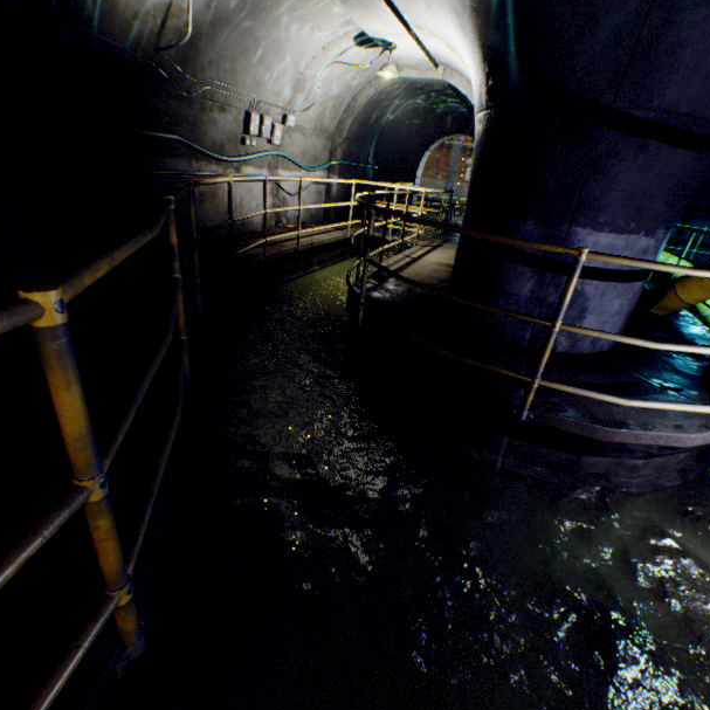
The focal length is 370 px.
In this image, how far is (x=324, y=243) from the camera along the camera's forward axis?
8606 millimetres

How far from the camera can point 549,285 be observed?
3.80 meters

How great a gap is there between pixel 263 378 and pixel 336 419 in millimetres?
1204

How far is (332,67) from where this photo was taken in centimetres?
788

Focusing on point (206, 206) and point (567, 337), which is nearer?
point (567, 337)

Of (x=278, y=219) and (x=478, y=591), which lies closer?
(x=478, y=591)

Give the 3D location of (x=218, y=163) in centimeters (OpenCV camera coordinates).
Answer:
(-249, -349, 680)

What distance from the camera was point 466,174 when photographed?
93.3 ft

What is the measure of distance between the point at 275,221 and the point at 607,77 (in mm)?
7277

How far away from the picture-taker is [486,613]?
238cm

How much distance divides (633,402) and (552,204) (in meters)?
1.97

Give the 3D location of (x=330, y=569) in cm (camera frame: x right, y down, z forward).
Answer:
(-17, 150, 265)

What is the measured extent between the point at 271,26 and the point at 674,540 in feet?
27.2

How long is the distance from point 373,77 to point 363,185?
368 cm

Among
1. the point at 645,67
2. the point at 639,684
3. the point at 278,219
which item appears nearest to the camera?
the point at 639,684

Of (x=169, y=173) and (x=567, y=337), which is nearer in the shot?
(x=567, y=337)

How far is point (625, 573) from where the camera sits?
104 inches

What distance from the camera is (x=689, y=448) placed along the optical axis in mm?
3129

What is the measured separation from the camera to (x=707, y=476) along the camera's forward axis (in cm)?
360

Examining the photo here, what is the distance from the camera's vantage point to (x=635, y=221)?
346cm

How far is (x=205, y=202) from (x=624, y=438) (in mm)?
7044

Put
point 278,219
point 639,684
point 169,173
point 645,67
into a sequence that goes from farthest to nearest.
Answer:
1. point 278,219
2. point 169,173
3. point 645,67
4. point 639,684

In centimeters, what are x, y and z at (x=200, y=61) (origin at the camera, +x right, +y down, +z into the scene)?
(-229, -437, 555)
